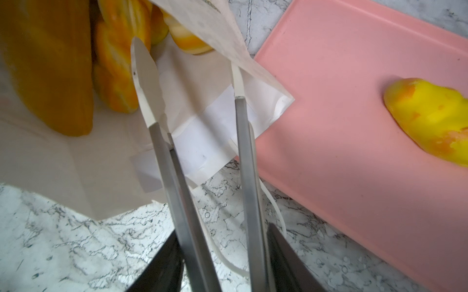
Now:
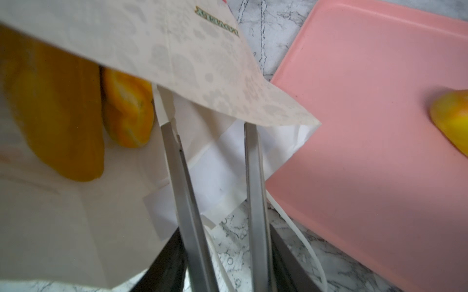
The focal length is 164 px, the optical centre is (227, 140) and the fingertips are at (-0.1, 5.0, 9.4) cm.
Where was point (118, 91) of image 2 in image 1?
[110, 53]
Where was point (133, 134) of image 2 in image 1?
[123, 98]
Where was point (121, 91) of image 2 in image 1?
[112, 53]
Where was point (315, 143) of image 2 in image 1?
[289, 117]
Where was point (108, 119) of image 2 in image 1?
[99, 82]
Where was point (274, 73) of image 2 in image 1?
[256, 53]
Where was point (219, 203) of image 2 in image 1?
[201, 168]
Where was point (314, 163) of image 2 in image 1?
[287, 135]
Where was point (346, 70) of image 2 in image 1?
[320, 55]
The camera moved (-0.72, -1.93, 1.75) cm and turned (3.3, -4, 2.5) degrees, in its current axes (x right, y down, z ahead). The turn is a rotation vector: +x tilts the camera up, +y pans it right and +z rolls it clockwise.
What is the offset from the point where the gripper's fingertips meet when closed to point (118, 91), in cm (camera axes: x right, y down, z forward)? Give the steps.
In image 1: (110, 53)
Lens distortion: small, but non-square pixels can throw off triangulation
Depth by eye ≈ 13.3 cm
Right of the camera ≈ -8.8 cm
Down from the camera ≈ -3.7 cm
Offset = (right, down, depth) - fingertips = (-8.8, -3.7, 13.3) - (-0.1, 5.0, 9.4) = (-8.7, -8.7, 3.9) cm
Between the fingers? no
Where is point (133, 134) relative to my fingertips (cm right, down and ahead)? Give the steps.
In image 1: (123, 98)
Lens distortion: small, but non-square pixels can throw off triangulation
Depth by eye ≈ 15.2 cm
Right of the camera = (x - centre x) × depth / focal length = (133 - 227) × 15.2 / 164 = -8.7 cm
Down from the camera = (y - centre y) × depth / focal length = (134 - 140) × 15.2 / 164 = -0.6 cm
Offset = (right, down, depth) - fingertips = (-8.7, -0.6, 15.2) - (-0.1, 5.0, 9.4) = (-8.6, -5.6, 5.8) cm
Between the fingers? no
